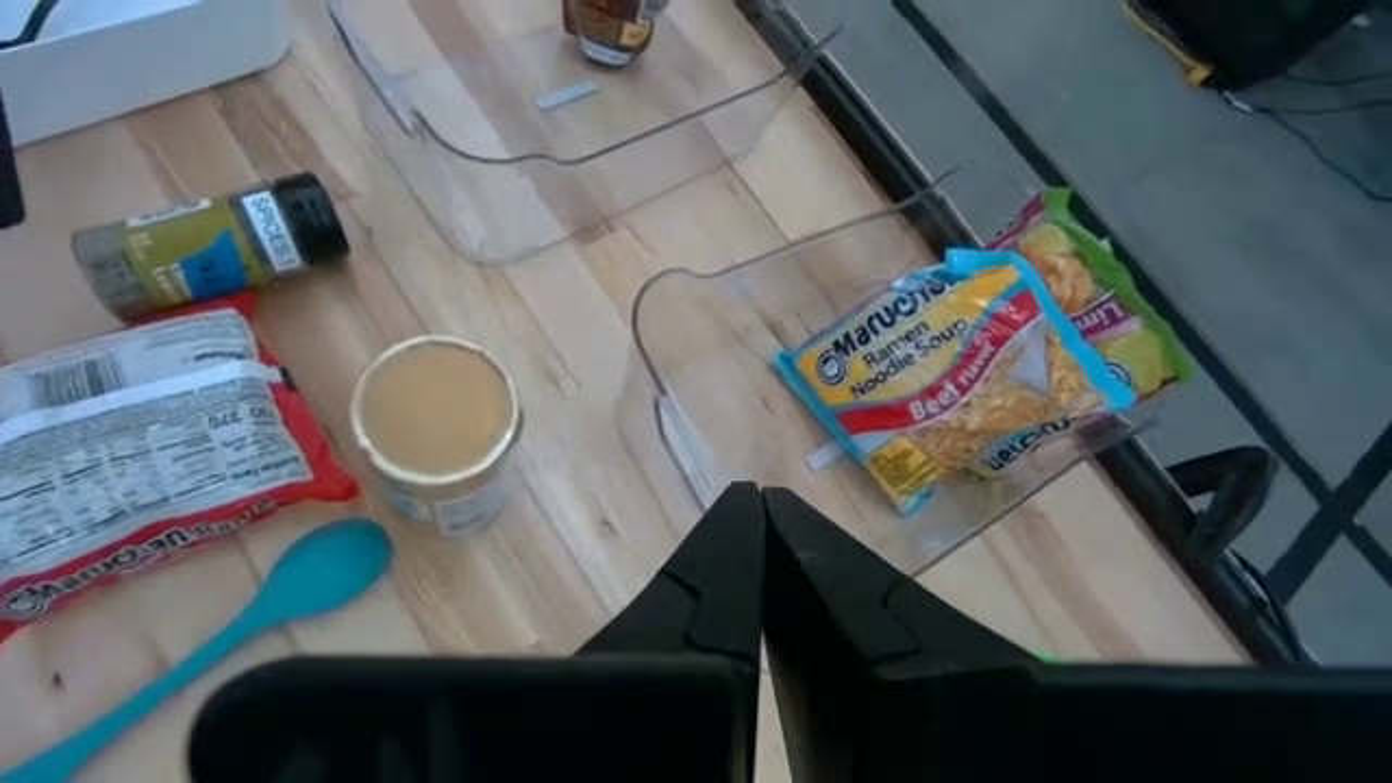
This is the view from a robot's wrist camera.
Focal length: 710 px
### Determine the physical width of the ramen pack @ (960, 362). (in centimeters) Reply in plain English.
My estimate is 13.3 cm.

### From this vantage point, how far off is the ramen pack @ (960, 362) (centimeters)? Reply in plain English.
35.8 cm, roughly.

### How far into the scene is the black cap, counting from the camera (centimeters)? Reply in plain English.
The depth is 34.4 cm.

